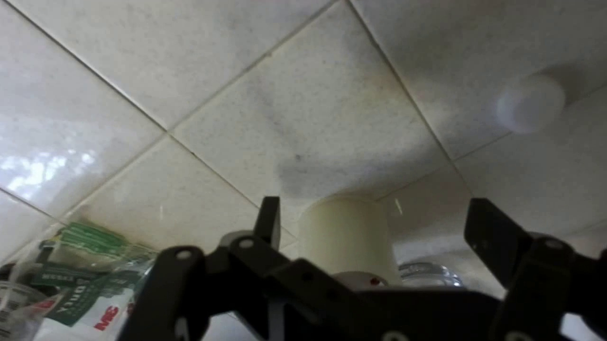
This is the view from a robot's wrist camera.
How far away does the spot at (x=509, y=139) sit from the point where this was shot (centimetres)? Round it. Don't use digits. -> eighteen centimetres
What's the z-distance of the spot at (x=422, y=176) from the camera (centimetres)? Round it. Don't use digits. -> twenty centimetres
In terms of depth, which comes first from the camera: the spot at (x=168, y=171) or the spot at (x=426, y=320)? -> the spot at (x=426, y=320)
